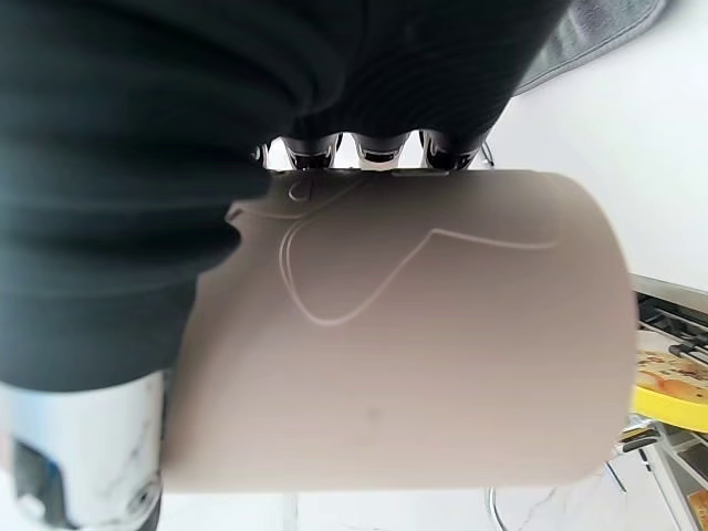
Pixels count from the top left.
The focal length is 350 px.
From where the picture was taken, the spot at x=342, y=282 is about 8.2cm away.
The depth at the spot at x=260, y=414 is 7.9cm.
The z-distance from the camera to the spot at x=409, y=396 is 7.8cm.
The camera is separated from the spot at x=458, y=482 by 8.4cm.
Measured from the camera, the spot at x=417, y=389 is 7.7cm away.
Looking through the camera, the spot at x=495, y=174 is about 9.7cm away.
The z-distance from the camera to the spot at x=446, y=447 is 8.0cm.
Between the spot at x=260, y=414 and the spot at x=342, y=282, the distance is 3.5cm.
